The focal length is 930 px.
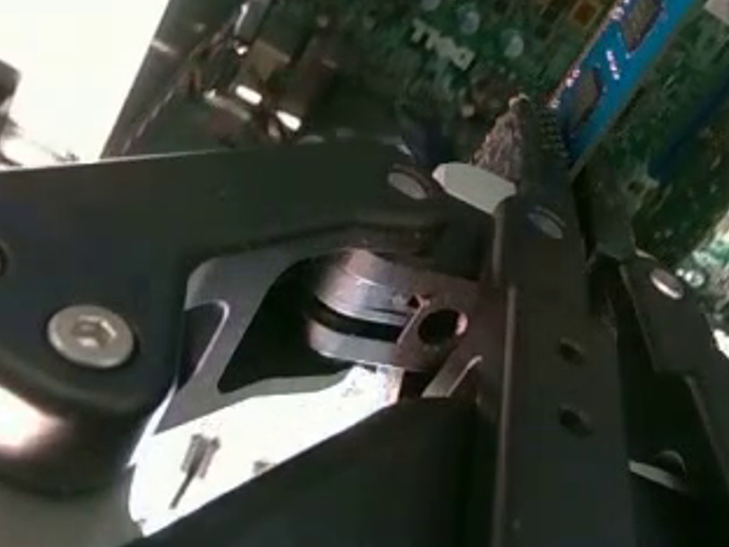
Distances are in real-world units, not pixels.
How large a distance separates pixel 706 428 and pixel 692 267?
1.016ft

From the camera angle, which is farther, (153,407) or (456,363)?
(456,363)

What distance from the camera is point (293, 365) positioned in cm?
11.5

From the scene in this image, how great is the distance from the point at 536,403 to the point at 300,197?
0.037 meters

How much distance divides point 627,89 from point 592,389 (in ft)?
0.241

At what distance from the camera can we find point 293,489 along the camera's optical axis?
0.251ft

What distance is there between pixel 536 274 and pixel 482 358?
0.055 ft

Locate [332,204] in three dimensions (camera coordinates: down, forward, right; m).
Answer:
(-0.008, 0.108, -0.003)

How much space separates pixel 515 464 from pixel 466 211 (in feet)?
0.184

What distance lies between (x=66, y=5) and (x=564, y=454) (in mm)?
173

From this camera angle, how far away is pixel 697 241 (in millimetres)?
300

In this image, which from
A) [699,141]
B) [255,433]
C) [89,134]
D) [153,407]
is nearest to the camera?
[153,407]

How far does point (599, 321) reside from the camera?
103mm

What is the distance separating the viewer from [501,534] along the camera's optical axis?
7.1 cm

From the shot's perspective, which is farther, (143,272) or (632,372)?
(632,372)

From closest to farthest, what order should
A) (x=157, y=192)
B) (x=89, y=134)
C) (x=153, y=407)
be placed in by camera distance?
(x=153, y=407) → (x=157, y=192) → (x=89, y=134)

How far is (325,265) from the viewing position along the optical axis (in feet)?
0.370

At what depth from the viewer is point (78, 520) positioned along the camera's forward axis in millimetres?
78

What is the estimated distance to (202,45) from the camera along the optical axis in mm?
308

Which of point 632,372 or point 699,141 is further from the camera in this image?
point 699,141

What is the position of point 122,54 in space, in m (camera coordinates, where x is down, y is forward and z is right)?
(-0.050, 0.217, -0.054)

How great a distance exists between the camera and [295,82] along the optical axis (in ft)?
1.066

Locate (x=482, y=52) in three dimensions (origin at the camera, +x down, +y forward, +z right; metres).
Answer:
(-0.084, 0.348, 0.045)
